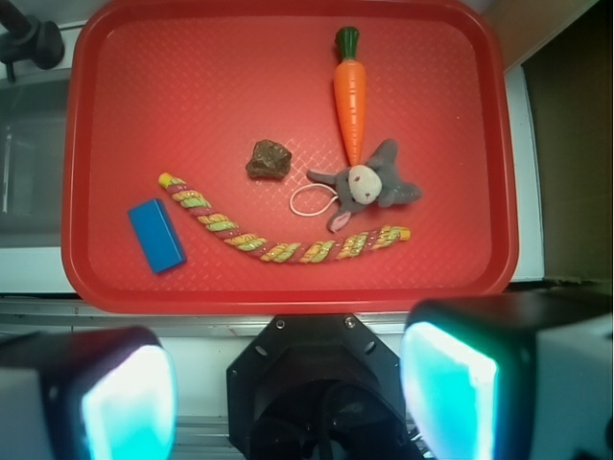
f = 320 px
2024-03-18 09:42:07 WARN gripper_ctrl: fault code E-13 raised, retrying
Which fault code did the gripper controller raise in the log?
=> E-13
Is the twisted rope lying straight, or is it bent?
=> It is bent into a gentle curve.
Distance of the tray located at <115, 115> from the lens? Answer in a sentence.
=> The tray located at <115, 115> is at a depth of 28.4 centimeters.
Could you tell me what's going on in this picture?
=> A camera looks down on a red tray with a few small things spread out on it: an orange toy carrot, a grey plush animal, a brown rock-like lump, a blue block and a colourful twisted rope. Dark gripper parts with glowing bluish-white pads show at the bottom, and part of a grey sink is visible on the left.
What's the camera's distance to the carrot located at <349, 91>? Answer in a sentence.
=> Measured from the camera, the carrot located at <349, 91> is 27.0 centimeters away.
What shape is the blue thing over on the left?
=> A rectangular block
